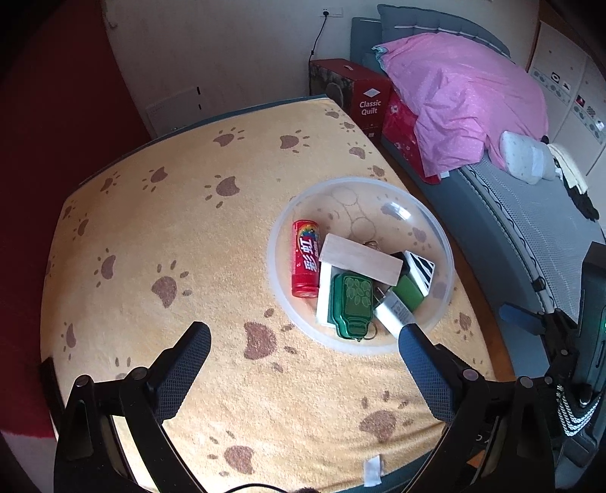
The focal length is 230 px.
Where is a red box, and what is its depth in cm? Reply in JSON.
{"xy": [358, 89], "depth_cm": 100.3}
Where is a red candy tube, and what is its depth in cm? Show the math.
Pixel: (306, 231)
Edge pixels: (305, 297), (306, 220)
Size in the image = sqrt((306 - 305)^2 + (297 - 220)^2) = 77 px
Physical size ≈ 9.2 cm
Depth = focal length * physical size / size in the image = 230 * 9.2 / 77 = 27.5 cm
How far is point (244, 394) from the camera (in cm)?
22.1
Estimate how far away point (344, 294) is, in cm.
22.2
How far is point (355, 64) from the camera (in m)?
1.120
